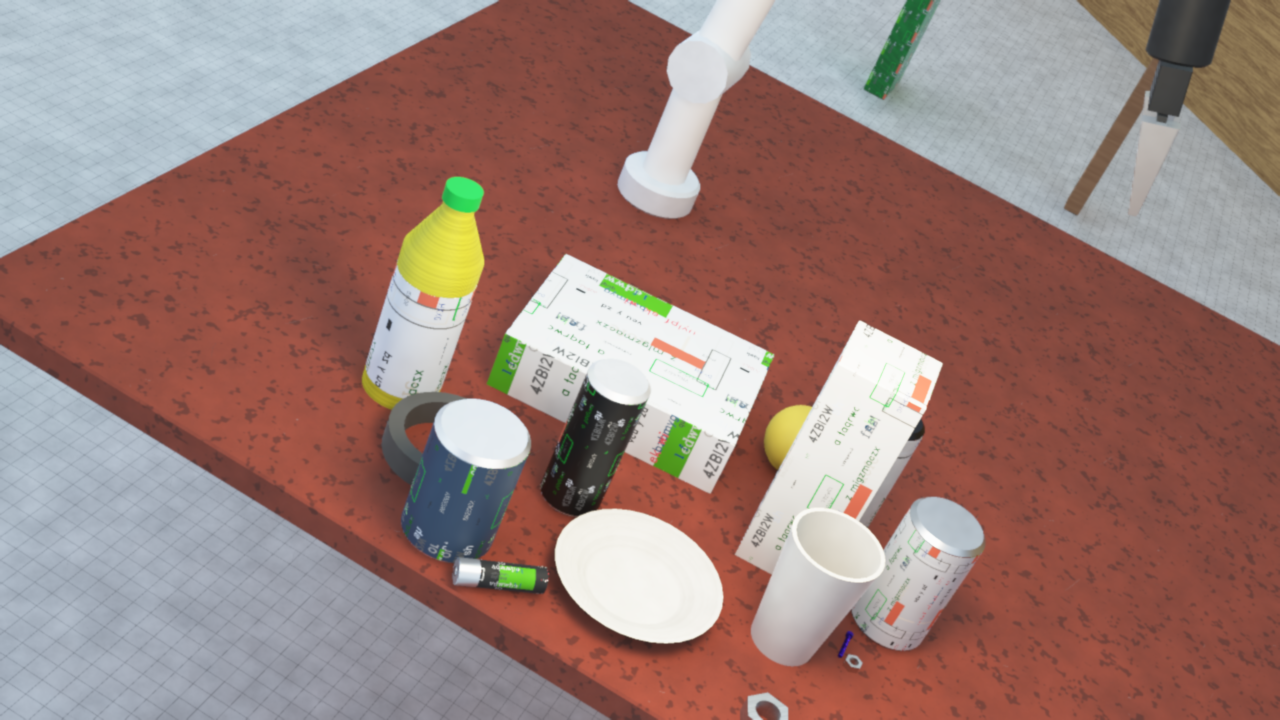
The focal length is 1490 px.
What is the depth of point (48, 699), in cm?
166.6
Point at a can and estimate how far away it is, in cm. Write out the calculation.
Position in the image: (919, 573)
Edge pixels: (872, 640), (960, 507)
Apparent size = √((960 - 872)² + (640 - 507)²) = 159 px
True size ≈ 13.3 cm
Distance = focal length × true size / apparent size = 1490 × 13.3 / 159 = 124.6 cm
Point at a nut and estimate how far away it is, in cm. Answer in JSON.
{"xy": [854, 664], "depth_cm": 120.6}
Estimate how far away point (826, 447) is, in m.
1.179
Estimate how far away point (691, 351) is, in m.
1.367
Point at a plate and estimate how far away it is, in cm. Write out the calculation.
Position in the image: (639, 575)
Edge pixels: (559, 536), (718, 615)
Apparent size = √((718 - 559)² + (615 - 536)²) = 178 px
True size ≈ 14.0 cm
Distance = focal length × true size / apparent size = 1490 × 14.0 / 178 = 117.2 cm
